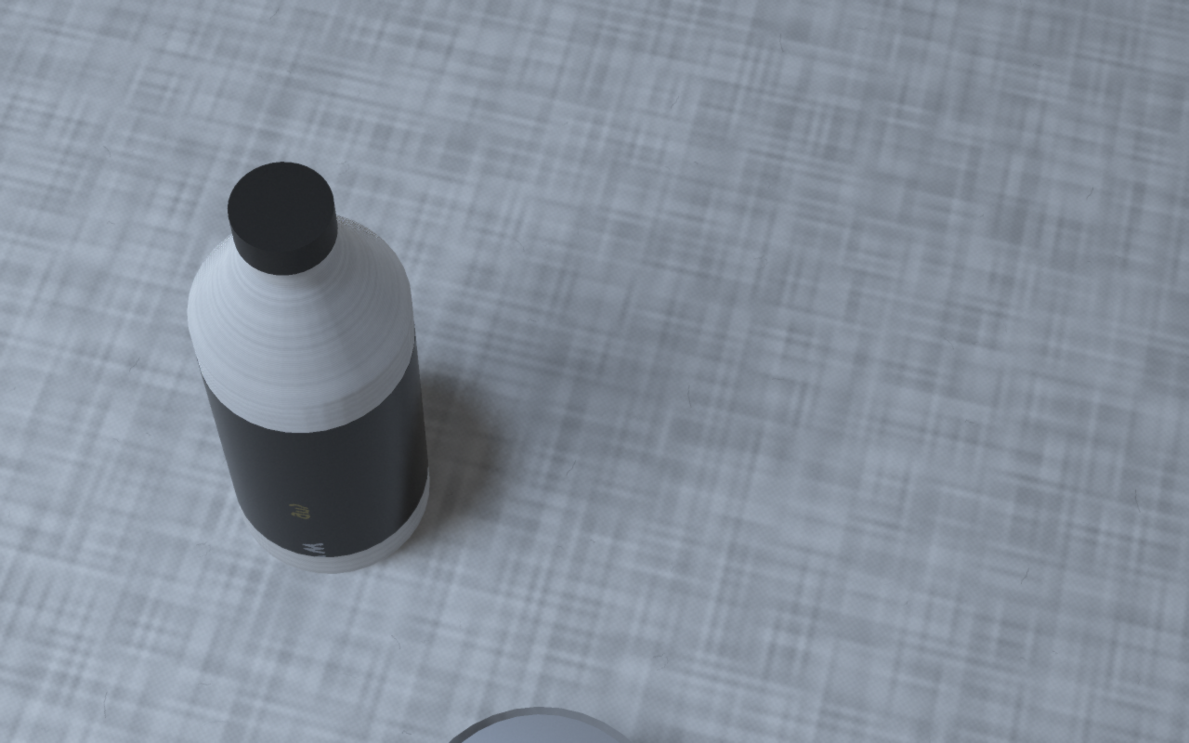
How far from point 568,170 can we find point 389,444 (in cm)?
18.7

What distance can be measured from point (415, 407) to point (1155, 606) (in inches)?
10.66

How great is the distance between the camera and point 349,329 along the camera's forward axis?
0.64 meters

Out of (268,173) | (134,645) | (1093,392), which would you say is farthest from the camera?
(1093,392)

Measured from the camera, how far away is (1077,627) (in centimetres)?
76.0

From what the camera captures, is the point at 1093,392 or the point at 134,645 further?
the point at 1093,392

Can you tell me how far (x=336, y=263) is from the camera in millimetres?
633

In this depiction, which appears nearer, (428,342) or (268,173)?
(268,173)

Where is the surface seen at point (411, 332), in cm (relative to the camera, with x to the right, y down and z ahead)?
(-5.6, -1.2, 67.0)

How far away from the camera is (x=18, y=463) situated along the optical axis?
78.0 cm

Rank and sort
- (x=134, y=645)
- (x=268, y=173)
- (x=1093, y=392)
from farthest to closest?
(x=1093, y=392) → (x=134, y=645) → (x=268, y=173)

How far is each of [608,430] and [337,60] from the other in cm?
19.5

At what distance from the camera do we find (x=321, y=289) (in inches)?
24.83

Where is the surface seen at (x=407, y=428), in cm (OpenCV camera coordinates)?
(-6.0, 1.8, 70.4)

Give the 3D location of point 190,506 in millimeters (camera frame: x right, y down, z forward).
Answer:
(-143, 48, 773)

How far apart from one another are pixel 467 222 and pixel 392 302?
181 mm

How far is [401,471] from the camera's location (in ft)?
2.37

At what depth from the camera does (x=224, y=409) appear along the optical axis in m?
0.67

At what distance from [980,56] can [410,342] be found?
0.32 meters

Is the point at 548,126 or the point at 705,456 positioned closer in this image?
the point at 705,456

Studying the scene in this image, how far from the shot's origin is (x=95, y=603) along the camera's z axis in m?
0.76

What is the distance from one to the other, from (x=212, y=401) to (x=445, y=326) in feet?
0.48

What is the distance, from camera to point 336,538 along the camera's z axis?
0.74 meters
